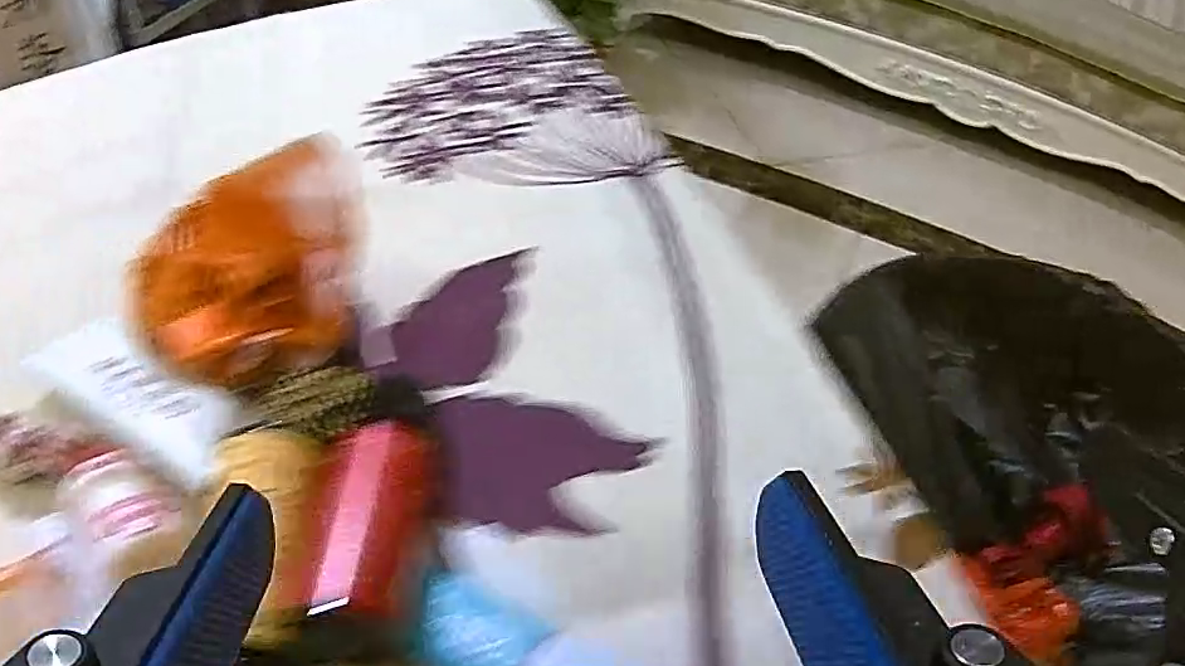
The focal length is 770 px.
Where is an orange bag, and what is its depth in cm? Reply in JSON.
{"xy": [240, 287], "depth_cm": 17.5}
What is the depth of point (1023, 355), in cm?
35.9
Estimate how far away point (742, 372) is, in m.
0.20
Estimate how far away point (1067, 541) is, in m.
0.27
